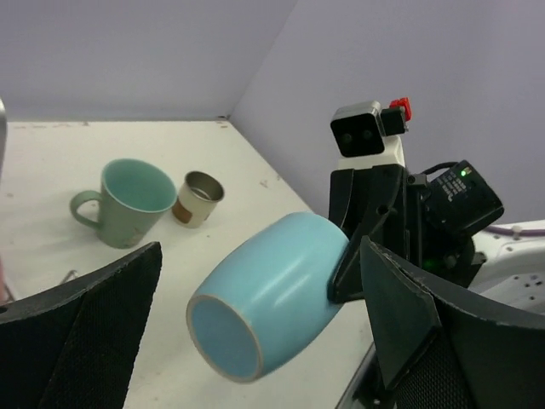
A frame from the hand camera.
**Question:** On the horizontal interval spanning the centers of the mug located at 137,193 and the light blue cup located at 260,307, which end, right or left, is the light blue cup located at 260,307 at?
**Answer:** Right

**Question:** If the light blue cup located at 260,307 is ranked as less distant from the camera than the mug located at 137,193, is that ranking wrong or correct?
**Answer:** Correct

**Question:** If you cut the photo vertically between the light blue cup located at 260,307 and the mug located at 137,193, would the mug located at 137,193 be on the left-hand piece?
**Answer:** Yes

**Question:** If a flash went off at the camera, which object would its light reach first, the light blue cup located at 260,307 or the mug located at 137,193?
**Answer:** The light blue cup

